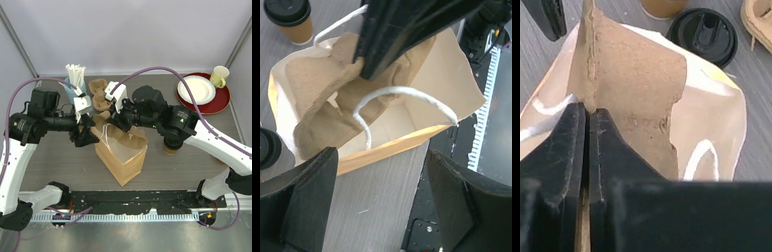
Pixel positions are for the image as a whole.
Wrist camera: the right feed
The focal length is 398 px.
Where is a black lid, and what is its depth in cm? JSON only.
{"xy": [704, 36], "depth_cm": 49.9}
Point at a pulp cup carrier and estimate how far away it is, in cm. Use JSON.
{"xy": [633, 77], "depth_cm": 16.0}
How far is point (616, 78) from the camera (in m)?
0.156
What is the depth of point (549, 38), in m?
0.197
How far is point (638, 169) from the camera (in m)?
0.087
